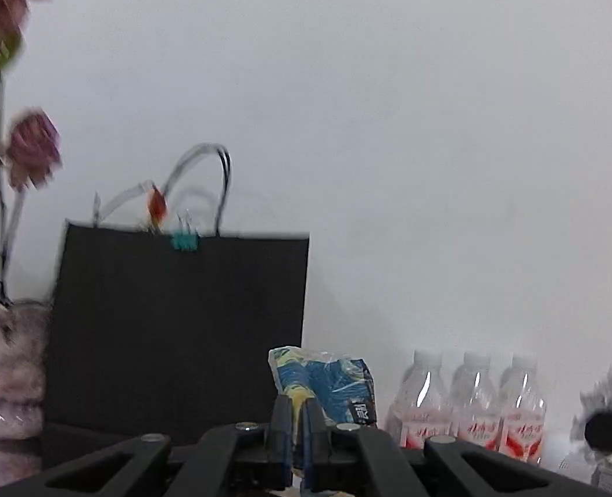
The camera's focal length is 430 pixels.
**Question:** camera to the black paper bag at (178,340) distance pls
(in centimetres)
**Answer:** About 37.2 cm.

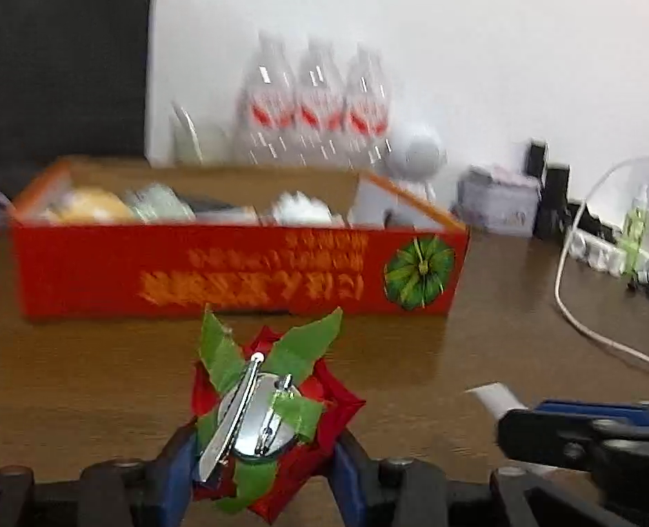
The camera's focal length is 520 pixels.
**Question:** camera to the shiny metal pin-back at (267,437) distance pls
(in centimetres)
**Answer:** About 13.2 cm.

